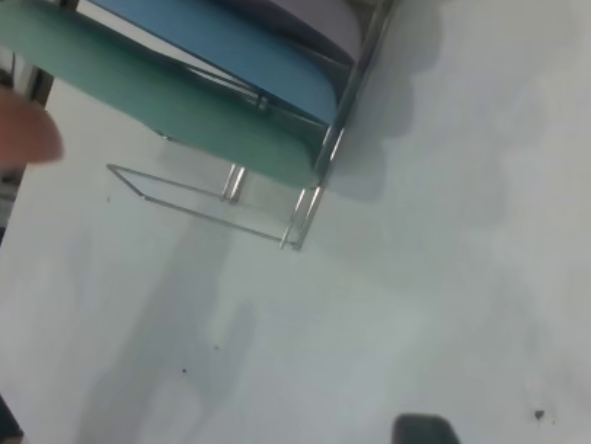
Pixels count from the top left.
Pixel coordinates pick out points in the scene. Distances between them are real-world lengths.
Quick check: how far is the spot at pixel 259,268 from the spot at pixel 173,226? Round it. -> 5 inches
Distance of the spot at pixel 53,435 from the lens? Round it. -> 30 inches
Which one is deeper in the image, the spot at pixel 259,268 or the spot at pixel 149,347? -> The spot at pixel 149,347
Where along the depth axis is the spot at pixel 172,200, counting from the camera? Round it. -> 27 inches
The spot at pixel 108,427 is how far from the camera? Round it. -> 27 inches
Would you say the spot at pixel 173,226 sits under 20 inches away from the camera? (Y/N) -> N
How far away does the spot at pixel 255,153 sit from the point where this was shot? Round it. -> 18 inches
